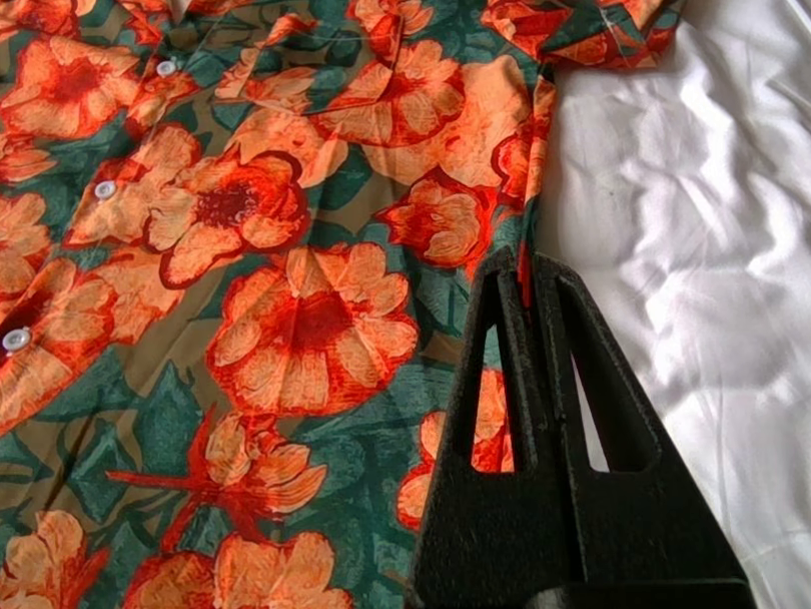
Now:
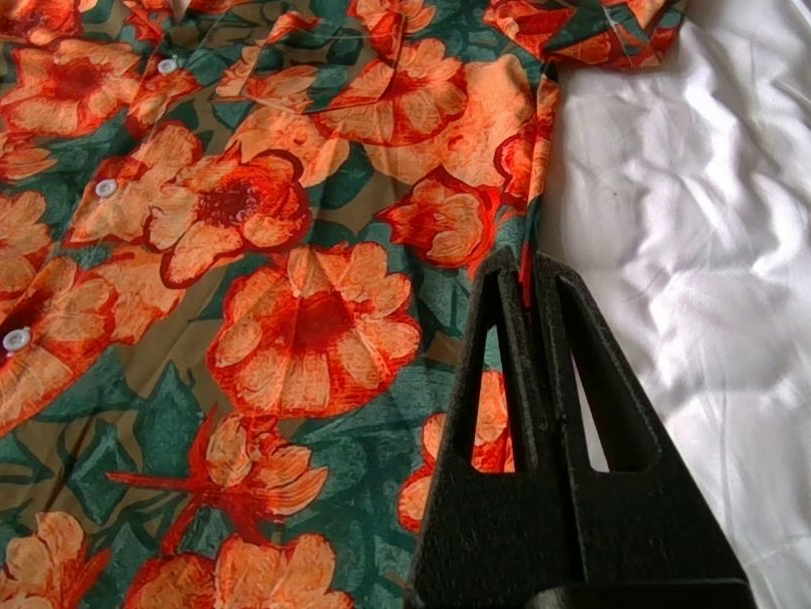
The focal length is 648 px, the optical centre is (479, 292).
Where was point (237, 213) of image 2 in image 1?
[236, 214]
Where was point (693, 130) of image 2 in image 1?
[689, 130]
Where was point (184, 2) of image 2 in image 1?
[183, 4]
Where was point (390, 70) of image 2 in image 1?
[388, 71]
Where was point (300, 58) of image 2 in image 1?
[299, 60]
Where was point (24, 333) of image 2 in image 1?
[23, 333]
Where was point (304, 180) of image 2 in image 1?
[303, 181]
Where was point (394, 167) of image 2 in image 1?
[392, 168]
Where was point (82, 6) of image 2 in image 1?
[79, 10]
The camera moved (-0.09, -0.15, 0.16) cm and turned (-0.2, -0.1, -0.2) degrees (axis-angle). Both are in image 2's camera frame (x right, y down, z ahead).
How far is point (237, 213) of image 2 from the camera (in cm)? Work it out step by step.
Same point in image 1: (236, 214)
Lens distortion: small
Corrected for the turn = (236, 214) rotated by (0.2, 0.1, 0.2) degrees = (237, 211)
Parallax in y = 211 - 213 = -2 px, too small to triangulate
Depth ~ 37.0 cm
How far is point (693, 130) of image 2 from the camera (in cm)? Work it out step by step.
Same point in image 1: (689, 130)
Lens distortion: small
Corrected for the turn = (689, 130) rotated by (0.2, 0.1, 0.2) degrees = (691, 128)
Parallax in x = 691 - 693 = -2 px, too small to triangulate
Depth ~ 38.1 cm
